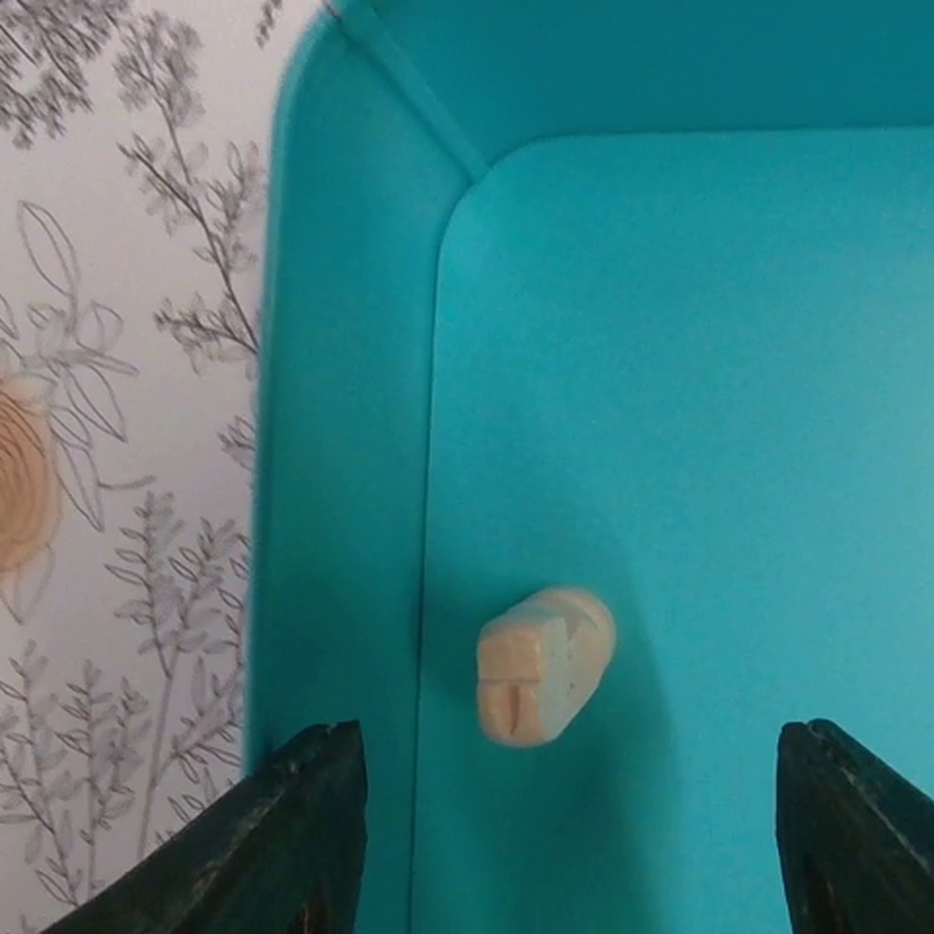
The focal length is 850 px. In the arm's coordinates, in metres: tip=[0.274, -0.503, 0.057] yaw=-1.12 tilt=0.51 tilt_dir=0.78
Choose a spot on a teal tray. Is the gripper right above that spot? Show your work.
Teal tray: pixel (820, 312)
Going straight down, the gripper lands at: (607, 703)
Gap right in the picture ≈ 0.033 m
Gap up in the picture ≈ 0.059 m
Picture right, in the arm's axes = (cos(yaw), sin(yaw)) = (cos(-1.12), sin(-1.12)) = (0.436, -0.900)
Picture up, in the arm's axes = (-sin(yaw), cos(yaw)) = (0.900, 0.436)
Move = gap right × picture right + gap up × picture up = 0.033 × (0.436, -0.900) + 0.059 × (0.900, 0.436) = (0.067, -0.004) m
New position = tip + move = (0.274, -0.503) + (0.067, -0.004) = (0.341, -0.507) m
Distance to move = √(0.067² + (-0.004)²) = 0.067 m
Lined up (within 0.02 m)? 0.067 ≥ 0.02, so no
